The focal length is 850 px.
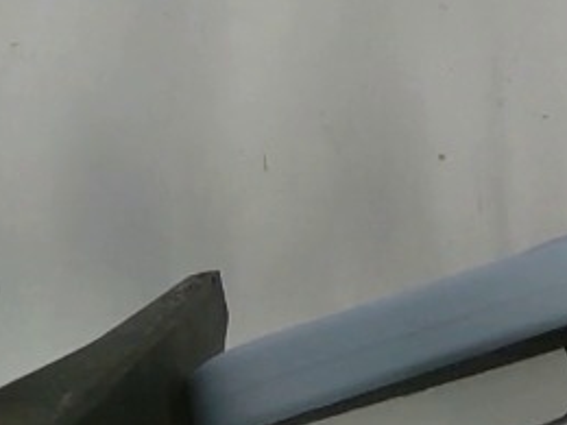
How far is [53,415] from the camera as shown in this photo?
0.312 ft

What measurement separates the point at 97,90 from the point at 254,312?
0.393 feet

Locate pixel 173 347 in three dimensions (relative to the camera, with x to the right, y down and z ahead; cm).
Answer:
(-1.5, 1.9, 12.6)

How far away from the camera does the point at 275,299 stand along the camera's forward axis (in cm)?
40.8

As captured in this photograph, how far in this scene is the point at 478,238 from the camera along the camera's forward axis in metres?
0.462

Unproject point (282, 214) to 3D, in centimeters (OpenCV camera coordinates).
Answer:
(0.1, 0.1, 41.3)

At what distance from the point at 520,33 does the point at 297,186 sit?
0.180 metres

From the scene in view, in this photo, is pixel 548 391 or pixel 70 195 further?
pixel 70 195

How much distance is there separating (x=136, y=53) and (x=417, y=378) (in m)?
0.291

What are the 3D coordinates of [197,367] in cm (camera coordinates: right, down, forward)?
(-1.2, 2.3, 13.2)

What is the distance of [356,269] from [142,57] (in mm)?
142

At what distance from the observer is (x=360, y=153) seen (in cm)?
43.5

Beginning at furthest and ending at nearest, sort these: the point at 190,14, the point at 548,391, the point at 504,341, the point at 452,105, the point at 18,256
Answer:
1. the point at 452,105
2. the point at 190,14
3. the point at 18,256
4. the point at 548,391
5. the point at 504,341

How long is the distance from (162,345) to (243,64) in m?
0.305

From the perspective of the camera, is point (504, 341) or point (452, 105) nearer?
point (504, 341)

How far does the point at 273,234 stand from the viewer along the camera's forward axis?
410mm

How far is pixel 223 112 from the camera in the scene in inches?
15.99

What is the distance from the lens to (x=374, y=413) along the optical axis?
0.144m

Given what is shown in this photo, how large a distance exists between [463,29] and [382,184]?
0.356 feet

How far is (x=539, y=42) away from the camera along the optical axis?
0.499 meters

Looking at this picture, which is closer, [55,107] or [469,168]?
[55,107]

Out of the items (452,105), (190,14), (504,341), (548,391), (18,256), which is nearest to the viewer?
(504,341)

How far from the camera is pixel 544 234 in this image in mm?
484
